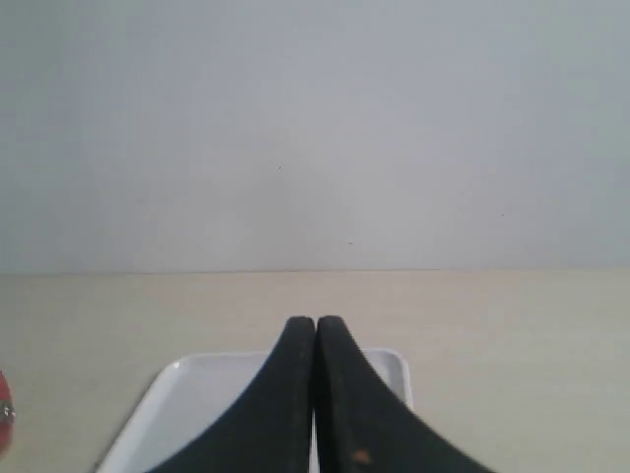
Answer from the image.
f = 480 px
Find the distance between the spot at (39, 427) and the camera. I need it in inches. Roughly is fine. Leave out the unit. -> 19
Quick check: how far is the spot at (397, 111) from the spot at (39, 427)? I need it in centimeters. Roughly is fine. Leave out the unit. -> 53
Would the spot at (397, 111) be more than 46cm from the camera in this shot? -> yes
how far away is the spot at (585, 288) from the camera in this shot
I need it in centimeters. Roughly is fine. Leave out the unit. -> 61
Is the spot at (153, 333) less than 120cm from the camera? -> yes
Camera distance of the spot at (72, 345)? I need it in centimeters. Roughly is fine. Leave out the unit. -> 62
